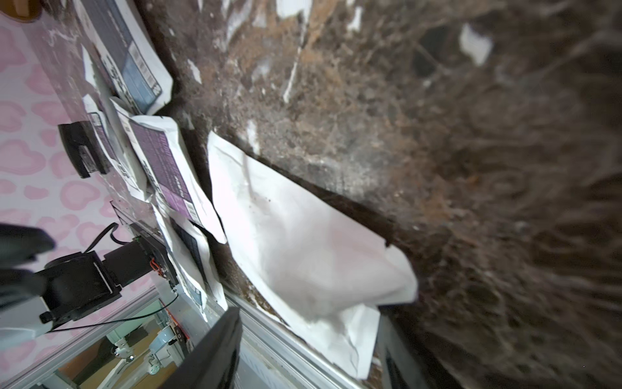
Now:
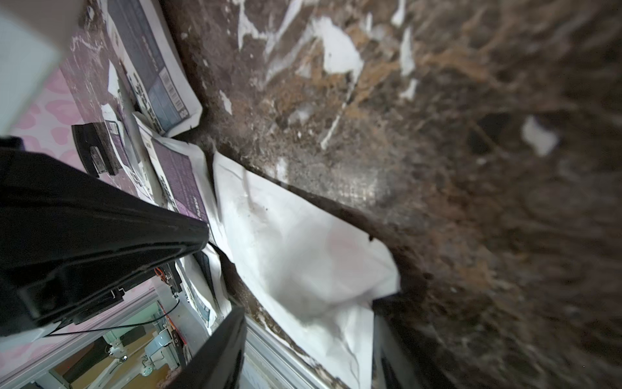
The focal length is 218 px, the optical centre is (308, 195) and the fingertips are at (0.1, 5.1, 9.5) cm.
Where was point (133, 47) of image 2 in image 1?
[101, 24]
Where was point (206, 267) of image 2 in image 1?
[195, 251]
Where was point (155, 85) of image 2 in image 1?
[126, 63]
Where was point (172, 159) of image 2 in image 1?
[150, 139]
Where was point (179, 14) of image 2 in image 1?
out of view
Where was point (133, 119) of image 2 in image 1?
[111, 105]
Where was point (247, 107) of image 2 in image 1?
[214, 72]
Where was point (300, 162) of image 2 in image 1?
[268, 121]
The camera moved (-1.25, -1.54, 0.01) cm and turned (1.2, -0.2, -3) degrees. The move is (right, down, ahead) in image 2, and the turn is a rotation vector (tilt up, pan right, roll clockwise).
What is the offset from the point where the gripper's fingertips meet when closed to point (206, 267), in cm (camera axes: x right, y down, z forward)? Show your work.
Same point in image 1: (195, 251)
Lens distortion: small
Without the rotation = (195, 251) rotated by (-1.2, 0.2, 3) degrees = (192, 250)
Disparity in y = 250 − 267 = -17 px
Pixels from centre = 250 − 195 = 55 px
Depth = (focal length × move down − pixels from centre × move ahead) ÷ disparity = (218 × (-1.54) − 55 × 0.01) ÷ (-17) = (-335.72 − 0.55) ÷ (-17) = -336.27 ÷ (-17) = 19.8 cm
Right of the camera ≈ -9.3 cm
Down from the camera ≈ 6.2 cm
From the fingertips = (right, down, depth) − fingertips = (-9.3, 6.2, 19.8) − (0.1, 5.1, 9.5) = (-9.4, 1.1, 10.3) cm
If I closed now, would that point be between the fingertips? no
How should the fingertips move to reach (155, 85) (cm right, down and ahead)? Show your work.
Same point in image 1: (126, 63)
Lens distortion: small, but non-square pixels can throw off triangulation
Depth by eye ≈ 14.6 cm
Right of the camera ≈ -10.3 cm
Down from the camera ≈ -6.9 cm
From the fingertips = (right, down, depth) − fingertips = (-10.3, -6.9, 14.6) − (0.1, 5.1, 9.5) = (-10.4, -12.0, 5.1) cm
If I closed now, would that point be between the fingertips? no
